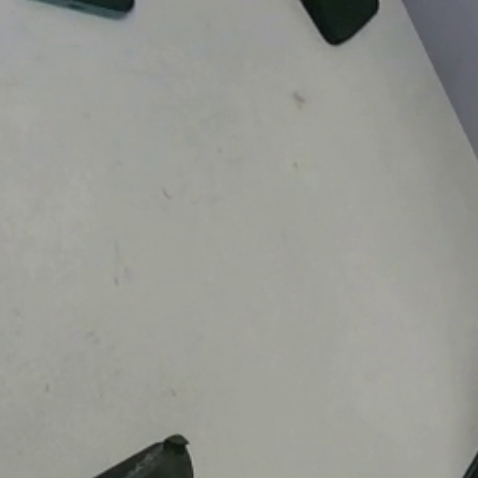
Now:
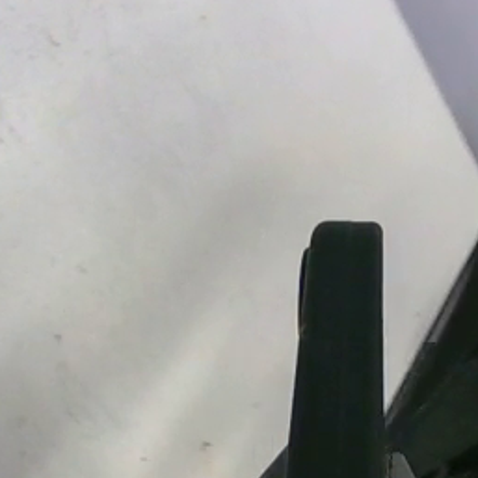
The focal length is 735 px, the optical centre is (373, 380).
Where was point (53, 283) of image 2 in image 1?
[147, 405]
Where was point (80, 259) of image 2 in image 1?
[172, 383]
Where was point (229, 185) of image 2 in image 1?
[307, 314]
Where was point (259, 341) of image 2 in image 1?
[322, 457]
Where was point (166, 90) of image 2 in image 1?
[258, 232]
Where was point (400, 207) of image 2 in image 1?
[463, 330]
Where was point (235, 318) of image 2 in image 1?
[302, 436]
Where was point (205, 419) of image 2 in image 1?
out of view
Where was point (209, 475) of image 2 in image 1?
out of view
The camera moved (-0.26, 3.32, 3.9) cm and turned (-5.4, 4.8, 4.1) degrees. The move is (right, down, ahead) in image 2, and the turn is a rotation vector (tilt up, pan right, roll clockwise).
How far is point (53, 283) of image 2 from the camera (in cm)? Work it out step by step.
In image 1: (147, 405)
Lens distortion: small
Without the rotation = (147, 405) rotated by (5.4, -4.8, -4.1) degrees = (78, 354)
Parallax in y = 354 − 283 = 71 px
Pixels from centre = 354 − 380 = -26 px
Depth = (focal length × move down − pixels from centre × move ahead) ÷ parallax = (735 × 3.32 − (-26) × 3.9) ÷ 71 = (2440.2 − (-101.4)) ÷ 71 = 2541.6 ÷ 71 = 35.8 cm
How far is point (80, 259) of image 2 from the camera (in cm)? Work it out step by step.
In image 1: (172, 383)
Lens distortion: small
Without the rotation = (172, 383) rotated by (5.4, -4.8, -4.1) degrees = (102, 330)
Parallax in y = 330 − 259 = 71 px
Pixels from centre = 330 − 380 = -50 px
Depth = (focal length × move down − pixels from centre × move ahead) ÷ parallax = (735 × 3.32 − (-50) × 3.9) ÷ 71 = (2440.2 − (-195)) ÷ 71 = 2635.2 ÷ 71 = 37.1 cm
